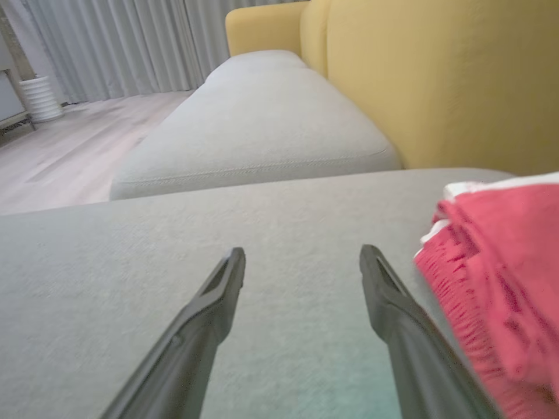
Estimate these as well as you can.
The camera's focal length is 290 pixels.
the yellow backrest @ (479,75) distance to camera ... 40 cm
point-to-point distance pixel (208,99)–the yellow backrest @ (479,75) ... 71 cm
depth at pixel (494,64) ... 39 cm
distance from camera to pixel (208,99) ... 89 cm
closer: pixel (528,151) or pixel (374,89) ... pixel (528,151)
pixel (331,260)-pixel (202,34) closer to camera ... pixel (331,260)
